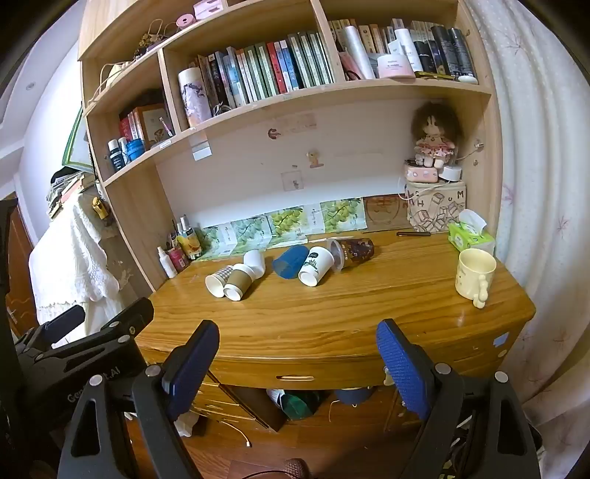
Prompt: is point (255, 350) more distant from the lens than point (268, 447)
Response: no

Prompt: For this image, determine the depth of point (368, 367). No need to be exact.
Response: 388 millimeters

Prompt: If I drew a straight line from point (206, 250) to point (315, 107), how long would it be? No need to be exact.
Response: 727 millimeters

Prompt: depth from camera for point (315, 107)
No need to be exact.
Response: 609 millimeters

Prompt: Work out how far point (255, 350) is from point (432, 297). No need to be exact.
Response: 389 millimeters

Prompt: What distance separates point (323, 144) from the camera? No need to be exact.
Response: 679 millimeters

